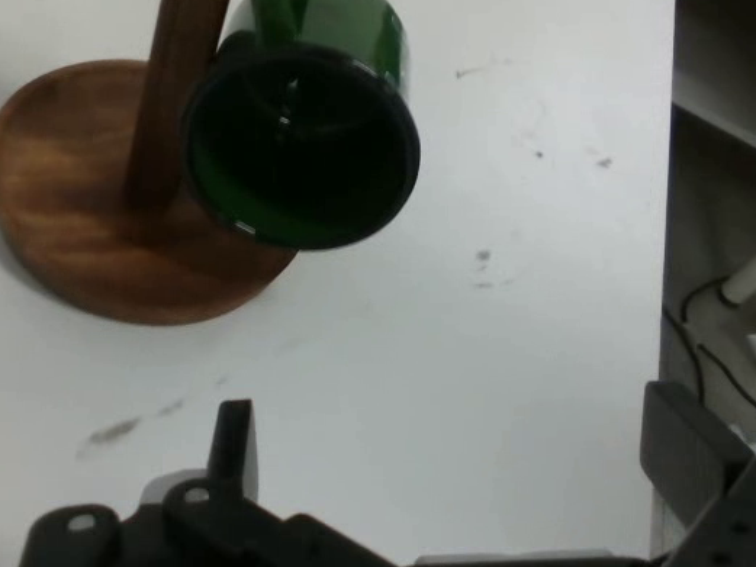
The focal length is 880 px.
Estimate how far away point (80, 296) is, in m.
0.363
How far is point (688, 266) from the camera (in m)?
1.366
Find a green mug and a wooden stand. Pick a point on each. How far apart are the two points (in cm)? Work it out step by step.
Green mug: pixel (303, 147), depth ≈ 39.4 cm
Wooden stand: pixel (96, 216), depth ≈ 38.2 cm
Offset across the image ≈ 9.6 cm
Depth offset = 39.4 - 38.2 = 1.2 cm
Distance = √(offset across the image² + depth offset²) = √(9.6² + 1.2²) = 9.7 cm
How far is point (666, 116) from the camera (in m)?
0.588
